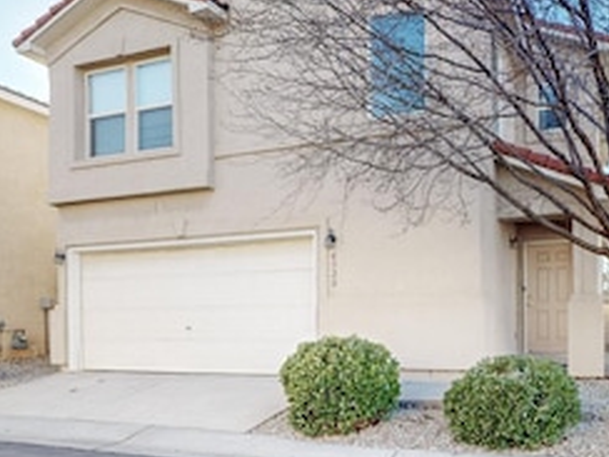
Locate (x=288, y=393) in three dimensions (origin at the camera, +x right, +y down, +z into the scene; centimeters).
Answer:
(-18, 192, 708)

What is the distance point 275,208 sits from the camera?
10.4 m

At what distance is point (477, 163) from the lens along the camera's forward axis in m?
8.65

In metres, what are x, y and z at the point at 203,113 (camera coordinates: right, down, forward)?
(-1.67, -1.82, 10.84)

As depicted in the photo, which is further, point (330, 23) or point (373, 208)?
point (373, 208)

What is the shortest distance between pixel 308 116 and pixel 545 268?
18.1 ft

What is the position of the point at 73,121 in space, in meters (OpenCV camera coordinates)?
(-4.17, -1.86, 11.79)

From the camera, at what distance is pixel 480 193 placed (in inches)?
377

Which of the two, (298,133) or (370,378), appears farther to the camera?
(298,133)

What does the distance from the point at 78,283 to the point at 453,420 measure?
25.8 feet

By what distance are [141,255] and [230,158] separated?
2.45 meters

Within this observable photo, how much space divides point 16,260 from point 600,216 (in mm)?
12421

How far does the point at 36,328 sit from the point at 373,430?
34.3 feet

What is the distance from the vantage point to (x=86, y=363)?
1138cm

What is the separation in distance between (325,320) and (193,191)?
3.15 metres

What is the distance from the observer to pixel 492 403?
6206 mm

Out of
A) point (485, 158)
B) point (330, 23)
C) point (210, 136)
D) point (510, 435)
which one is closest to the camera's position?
point (510, 435)

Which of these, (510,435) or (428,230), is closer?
(510,435)

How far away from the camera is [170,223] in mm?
10991

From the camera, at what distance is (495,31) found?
727 centimetres

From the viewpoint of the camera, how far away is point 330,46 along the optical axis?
25.1ft

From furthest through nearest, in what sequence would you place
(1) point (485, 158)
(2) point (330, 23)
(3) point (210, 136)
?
1. (3) point (210, 136)
2. (1) point (485, 158)
3. (2) point (330, 23)

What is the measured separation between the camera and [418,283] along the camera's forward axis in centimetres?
969
